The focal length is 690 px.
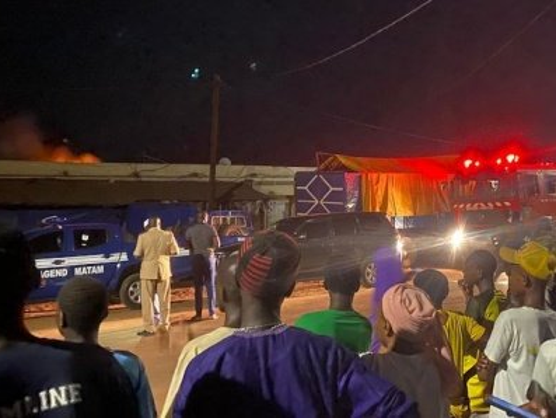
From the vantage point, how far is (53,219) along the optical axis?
54.6 ft

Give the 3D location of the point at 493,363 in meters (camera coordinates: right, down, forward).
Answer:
(1.21, 0.87, 3.80)

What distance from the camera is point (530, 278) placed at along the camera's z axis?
4141 mm

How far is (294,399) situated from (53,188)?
2401cm

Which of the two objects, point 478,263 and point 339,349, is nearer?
point 339,349

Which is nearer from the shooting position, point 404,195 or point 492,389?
point 492,389

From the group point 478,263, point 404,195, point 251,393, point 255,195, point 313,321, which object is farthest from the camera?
point 255,195

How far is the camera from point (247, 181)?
28.6m

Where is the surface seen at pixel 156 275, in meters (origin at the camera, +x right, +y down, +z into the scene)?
(-2.00, 1.10, 11.53)

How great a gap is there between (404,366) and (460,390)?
612mm

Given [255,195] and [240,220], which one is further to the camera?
[255,195]

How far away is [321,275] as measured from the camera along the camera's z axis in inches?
662

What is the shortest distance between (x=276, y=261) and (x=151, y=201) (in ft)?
75.6

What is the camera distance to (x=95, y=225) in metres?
15.0

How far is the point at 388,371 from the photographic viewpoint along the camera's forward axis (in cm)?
296

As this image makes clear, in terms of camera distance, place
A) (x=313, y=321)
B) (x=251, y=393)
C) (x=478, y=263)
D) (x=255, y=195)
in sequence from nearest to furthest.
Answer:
(x=251, y=393) < (x=313, y=321) < (x=478, y=263) < (x=255, y=195)

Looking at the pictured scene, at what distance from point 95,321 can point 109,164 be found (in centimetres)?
2391

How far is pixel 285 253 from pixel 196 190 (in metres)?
25.1

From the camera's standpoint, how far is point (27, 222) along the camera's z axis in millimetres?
18360

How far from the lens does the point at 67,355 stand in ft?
6.41

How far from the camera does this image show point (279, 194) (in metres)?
29.2

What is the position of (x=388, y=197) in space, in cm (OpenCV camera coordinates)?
(339, -36, 2095)

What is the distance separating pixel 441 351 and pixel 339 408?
127cm
